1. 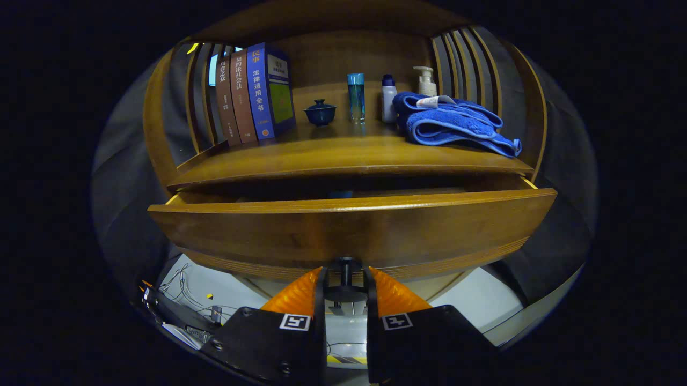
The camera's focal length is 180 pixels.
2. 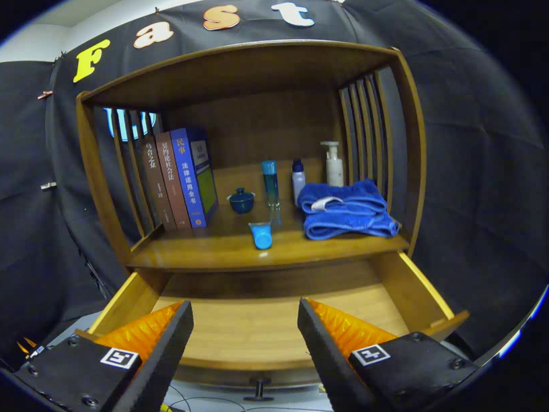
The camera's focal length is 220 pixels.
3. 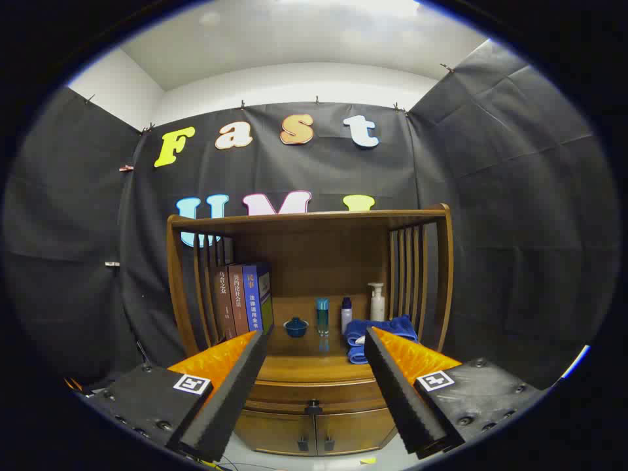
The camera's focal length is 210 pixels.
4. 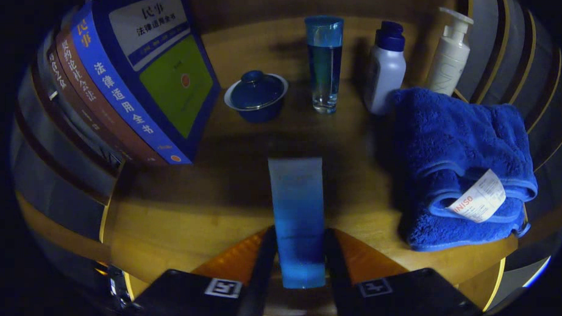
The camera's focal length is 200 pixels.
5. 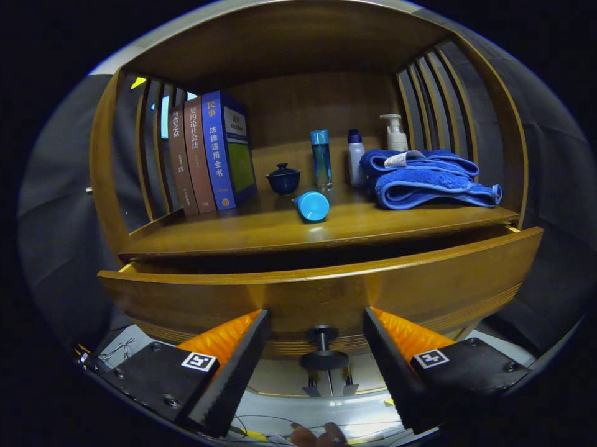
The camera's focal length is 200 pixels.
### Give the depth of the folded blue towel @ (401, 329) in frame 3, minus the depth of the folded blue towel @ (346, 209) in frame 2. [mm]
62 millimetres.

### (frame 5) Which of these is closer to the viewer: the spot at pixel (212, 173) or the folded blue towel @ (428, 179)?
The folded blue towel @ (428, 179).

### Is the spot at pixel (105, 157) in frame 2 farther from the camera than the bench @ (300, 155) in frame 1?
Yep.

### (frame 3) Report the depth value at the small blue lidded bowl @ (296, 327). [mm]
Approx. 574 millimetres.

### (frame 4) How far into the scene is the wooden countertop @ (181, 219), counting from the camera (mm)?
Approx. 189 millimetres.

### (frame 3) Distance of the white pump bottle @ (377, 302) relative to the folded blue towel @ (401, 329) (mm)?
Approx. 166 millimetres.

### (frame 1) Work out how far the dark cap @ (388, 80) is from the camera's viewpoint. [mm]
Approx. 288 millimetres.

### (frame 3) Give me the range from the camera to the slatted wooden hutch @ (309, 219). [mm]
Approx. 386 millimetres.

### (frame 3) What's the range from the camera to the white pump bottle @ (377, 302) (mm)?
Approx. 612 millimetres.

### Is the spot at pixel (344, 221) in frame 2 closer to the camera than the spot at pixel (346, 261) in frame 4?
Nope.

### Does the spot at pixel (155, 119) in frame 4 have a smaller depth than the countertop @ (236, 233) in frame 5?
Yep.

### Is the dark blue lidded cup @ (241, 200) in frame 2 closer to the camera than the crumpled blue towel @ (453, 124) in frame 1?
Nope.

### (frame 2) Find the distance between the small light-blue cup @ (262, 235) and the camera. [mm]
Approx. 377 millimetres.

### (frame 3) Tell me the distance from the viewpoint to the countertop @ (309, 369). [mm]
Approx. 396 millimetres.

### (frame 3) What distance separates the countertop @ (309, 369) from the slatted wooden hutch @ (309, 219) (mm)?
Approx. 383 millimetres.

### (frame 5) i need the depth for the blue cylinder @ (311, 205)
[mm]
Approx. 207 millimetres.

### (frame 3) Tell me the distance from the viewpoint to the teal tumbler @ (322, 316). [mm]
Approx. 598 millimetres.

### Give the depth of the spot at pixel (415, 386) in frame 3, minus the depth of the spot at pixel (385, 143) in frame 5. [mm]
-393 millimetres.

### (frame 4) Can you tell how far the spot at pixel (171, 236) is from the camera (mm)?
Approx. 178 millimetres.

